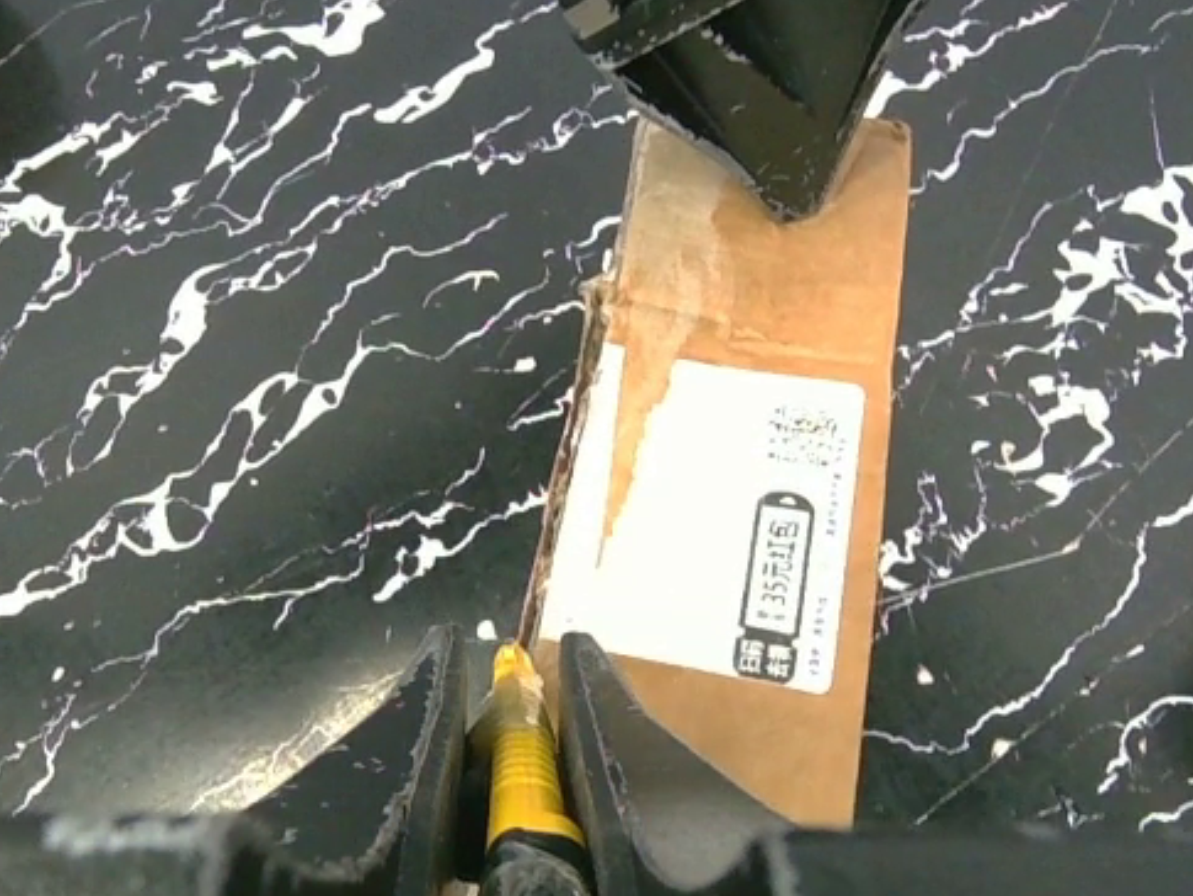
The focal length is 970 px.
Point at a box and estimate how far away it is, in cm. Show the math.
Location: (719, 478)
Endpoints: (565, 441), (883, 477)
Span in pixels = sqrt((883 - 565)^2 + (477 - 441)^2) = 320 px
Real span: about 7.3 cm
Distance from the camera = focal length * real span / span in pixels = 970 * 7.3 / 320 = 22.1 cm
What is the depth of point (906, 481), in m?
0.294
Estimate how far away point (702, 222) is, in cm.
25.0
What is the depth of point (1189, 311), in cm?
30.5
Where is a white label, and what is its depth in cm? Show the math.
Location: (719, 577)
Endpoints: (577, 489), (848, 542)
Span in pixels = sqrt((848 - 577)^2 + (542 - 489)^2) = 276 px
Real span: about 6.1 cm
Distance from the camera = focal length * real span / span in pixels = 970 * 6.1 / 276 = 21.4 cm
